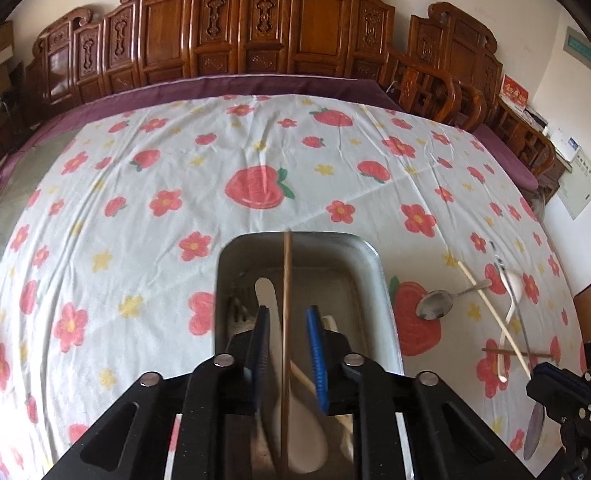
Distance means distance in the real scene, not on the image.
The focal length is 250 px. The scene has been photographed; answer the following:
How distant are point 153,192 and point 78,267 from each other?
0.14 metres

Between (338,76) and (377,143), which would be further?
(338,76)

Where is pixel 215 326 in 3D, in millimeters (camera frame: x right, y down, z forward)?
(-50, 53, 140)

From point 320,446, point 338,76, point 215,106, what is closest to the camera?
point 320,446

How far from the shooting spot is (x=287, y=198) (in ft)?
0.94

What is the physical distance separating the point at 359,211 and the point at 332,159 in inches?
4.04

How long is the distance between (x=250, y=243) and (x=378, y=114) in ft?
1.52

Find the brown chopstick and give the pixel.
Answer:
(288, 284)

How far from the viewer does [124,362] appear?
157mm

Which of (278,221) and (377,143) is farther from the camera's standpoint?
(377,143)

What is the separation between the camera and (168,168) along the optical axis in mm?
302

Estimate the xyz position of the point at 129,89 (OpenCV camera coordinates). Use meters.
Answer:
(-0.807, -0.762, 0.831)

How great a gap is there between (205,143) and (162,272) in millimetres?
223

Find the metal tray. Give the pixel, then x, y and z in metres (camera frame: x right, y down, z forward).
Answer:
[373, 268], at (0.062, 0.022, 0.186)

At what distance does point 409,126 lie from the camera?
0.47 m

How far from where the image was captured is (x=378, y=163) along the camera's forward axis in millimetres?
354

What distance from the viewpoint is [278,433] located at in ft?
0.46

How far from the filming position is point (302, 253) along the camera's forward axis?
0.690 ft

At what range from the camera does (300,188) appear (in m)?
0.30
